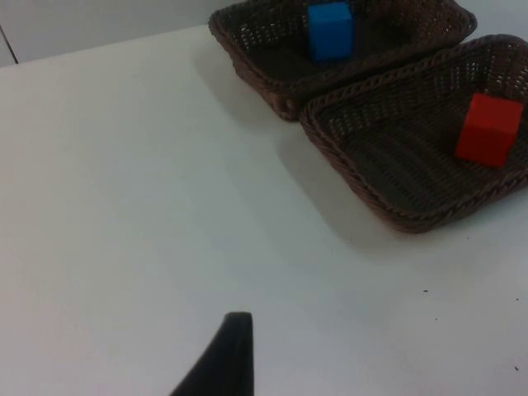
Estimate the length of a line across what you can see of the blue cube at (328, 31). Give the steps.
Actual size ≈ 5.3 cm
Endpoints: (309, 33), (352, 30)
Size in pixels = sqrt((352 - 309)^2 + (33 - 30)^2) = 43 px
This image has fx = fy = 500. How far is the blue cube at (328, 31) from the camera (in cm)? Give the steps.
Depth = focal length * actual size / size in pixels = 500 * 5.3 / 43 = 61.6 cm
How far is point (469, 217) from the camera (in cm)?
50.4
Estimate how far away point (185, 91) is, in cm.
65.0
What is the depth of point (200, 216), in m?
0.51
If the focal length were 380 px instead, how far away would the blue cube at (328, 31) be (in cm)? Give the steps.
Depth = focal length * actual size / size in pixels = 380 * 5.3 / 43 = 46.8 cm
